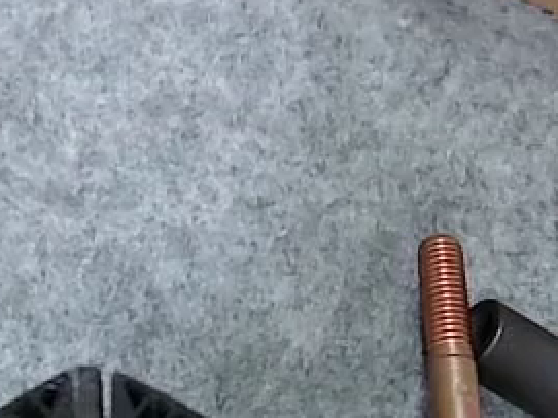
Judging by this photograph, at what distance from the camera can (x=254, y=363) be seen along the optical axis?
0.193m

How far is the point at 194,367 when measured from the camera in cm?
18.9

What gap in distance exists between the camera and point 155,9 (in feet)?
0.659

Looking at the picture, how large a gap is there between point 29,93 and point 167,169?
3.3 cm

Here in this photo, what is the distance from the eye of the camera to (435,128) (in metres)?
0.218

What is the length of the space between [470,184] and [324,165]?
0.034 meters

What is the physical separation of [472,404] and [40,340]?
86 millimetres

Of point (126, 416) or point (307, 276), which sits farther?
point (307, 276)

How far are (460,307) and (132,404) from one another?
94 mm

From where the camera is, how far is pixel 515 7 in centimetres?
23.1

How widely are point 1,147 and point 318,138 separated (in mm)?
68

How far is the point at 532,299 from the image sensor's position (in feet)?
0.711

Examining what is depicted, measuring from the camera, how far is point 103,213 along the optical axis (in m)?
0.189

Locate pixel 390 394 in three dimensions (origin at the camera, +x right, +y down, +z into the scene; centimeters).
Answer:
(2.3, 3.9, 20.2)

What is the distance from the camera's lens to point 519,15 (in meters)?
0.231

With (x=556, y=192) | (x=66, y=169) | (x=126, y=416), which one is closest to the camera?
(x=126, y=416)

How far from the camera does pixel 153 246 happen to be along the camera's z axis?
0.191 metres

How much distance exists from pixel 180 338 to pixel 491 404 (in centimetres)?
6.9

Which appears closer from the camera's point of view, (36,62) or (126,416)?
(126,416)

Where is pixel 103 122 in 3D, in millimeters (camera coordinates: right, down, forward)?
(-36, -18, 193)

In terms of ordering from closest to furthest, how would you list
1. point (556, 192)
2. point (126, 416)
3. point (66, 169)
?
point (126, 416), point (66, 169), point (556, 192)

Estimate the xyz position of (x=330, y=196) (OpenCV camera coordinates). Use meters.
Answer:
(0.011, -0.003, 0.206)
